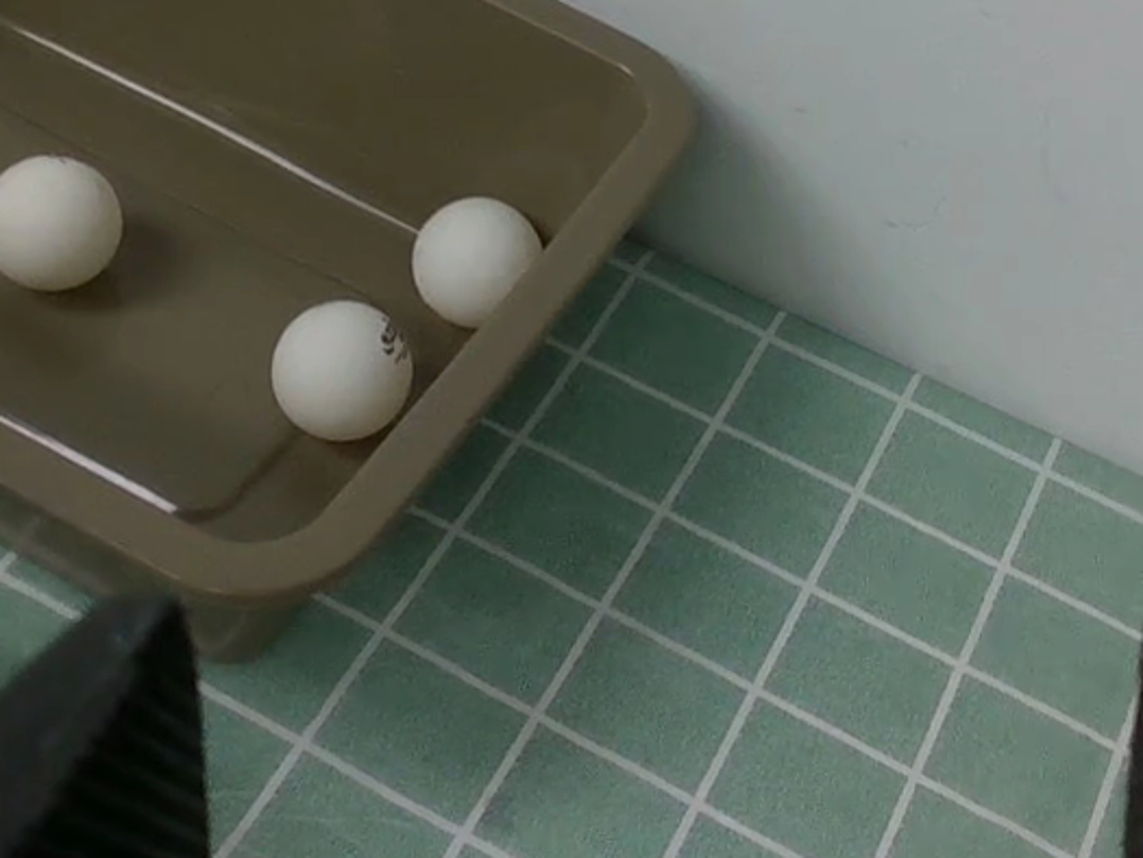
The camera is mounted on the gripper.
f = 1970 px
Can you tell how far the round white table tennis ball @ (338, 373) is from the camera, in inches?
21.7 inches
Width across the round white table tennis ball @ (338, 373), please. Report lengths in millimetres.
40 millimetres
